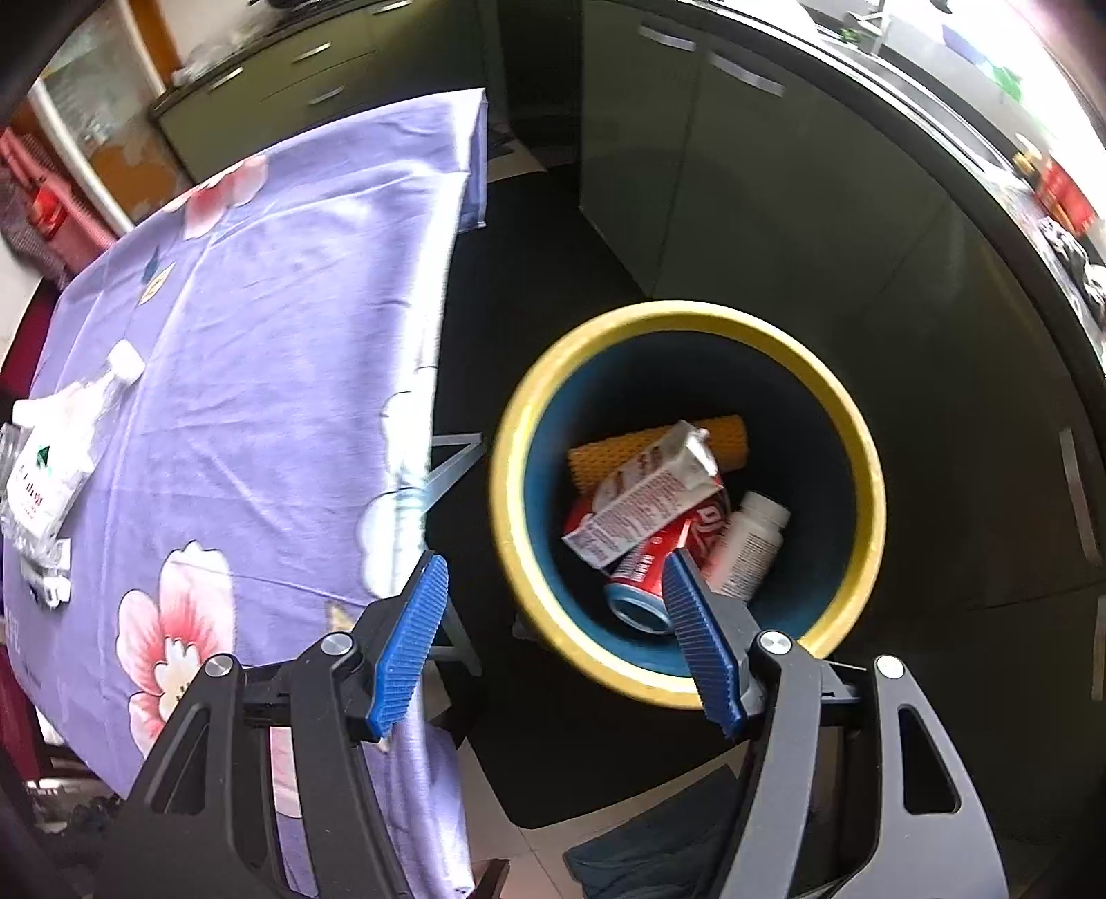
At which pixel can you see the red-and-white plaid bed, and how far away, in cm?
Not visible.
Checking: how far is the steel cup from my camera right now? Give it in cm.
No steel cup in this image.
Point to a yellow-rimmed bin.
(858, 442)
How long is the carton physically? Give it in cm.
11.9 centimetres.
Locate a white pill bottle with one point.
(751, 543)
